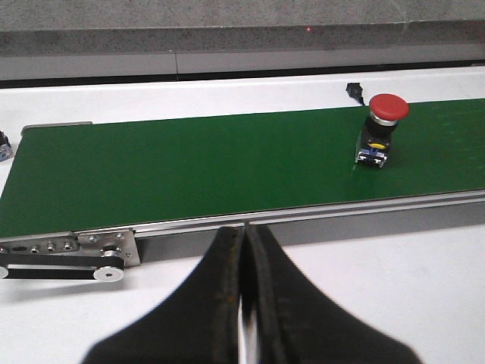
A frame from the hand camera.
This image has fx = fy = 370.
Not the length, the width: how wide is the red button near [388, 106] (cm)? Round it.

Around 4cm

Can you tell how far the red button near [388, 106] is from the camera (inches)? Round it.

Around 15in

